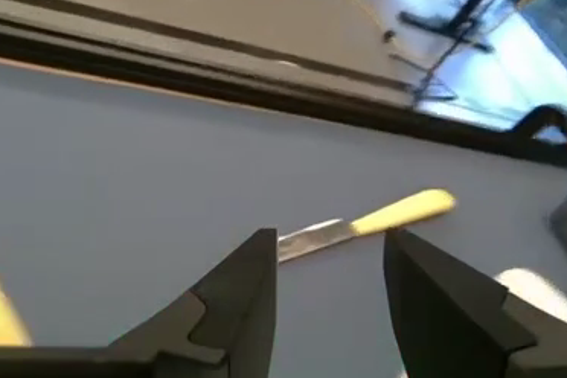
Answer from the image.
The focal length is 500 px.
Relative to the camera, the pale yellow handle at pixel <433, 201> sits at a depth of 38.7 centimetres.
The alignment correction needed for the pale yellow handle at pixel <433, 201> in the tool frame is 10.6 centimetres right and 10.6 centimetres down.
